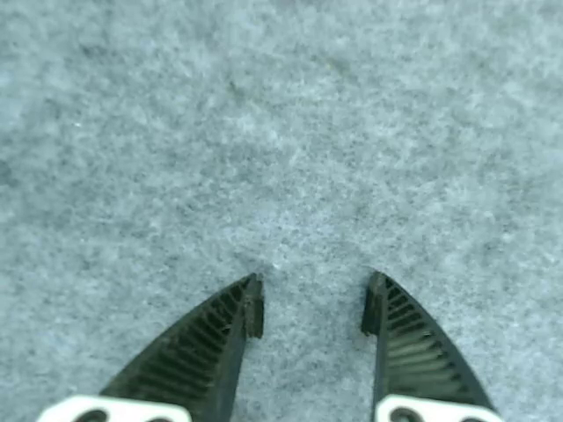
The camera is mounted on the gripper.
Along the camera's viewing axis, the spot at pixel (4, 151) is 10.7 cm out.
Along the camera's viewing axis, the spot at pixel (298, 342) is 12.1 cm out.
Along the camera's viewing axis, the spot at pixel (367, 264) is 12.1 cm out.
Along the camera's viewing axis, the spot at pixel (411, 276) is 12.3 cm out.
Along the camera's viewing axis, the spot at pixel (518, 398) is 13.0 cm out.
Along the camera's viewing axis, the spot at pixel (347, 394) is 12.4 cm out.
